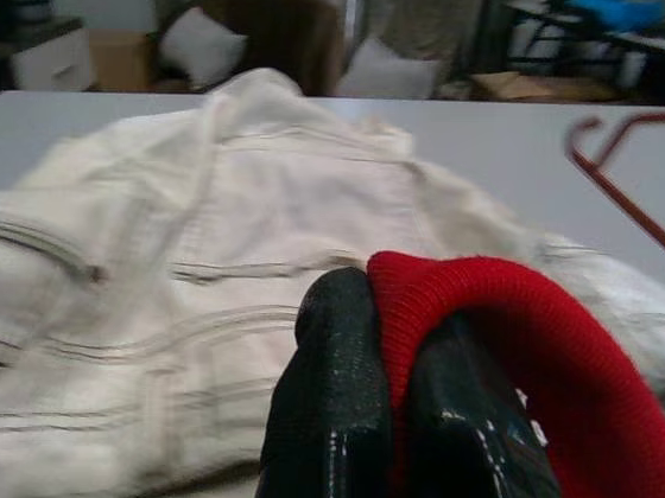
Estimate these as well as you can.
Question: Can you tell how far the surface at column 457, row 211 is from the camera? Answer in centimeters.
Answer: 31.7 centimeters

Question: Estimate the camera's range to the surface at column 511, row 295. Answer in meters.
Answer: 0.068 meters

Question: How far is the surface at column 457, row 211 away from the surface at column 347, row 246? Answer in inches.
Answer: 3.1 inches

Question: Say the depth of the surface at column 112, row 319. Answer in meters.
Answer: 0.225 meters

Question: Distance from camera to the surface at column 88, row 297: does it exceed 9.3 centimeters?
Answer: Yep

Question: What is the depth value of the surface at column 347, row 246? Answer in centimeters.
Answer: 29.9 centimeters

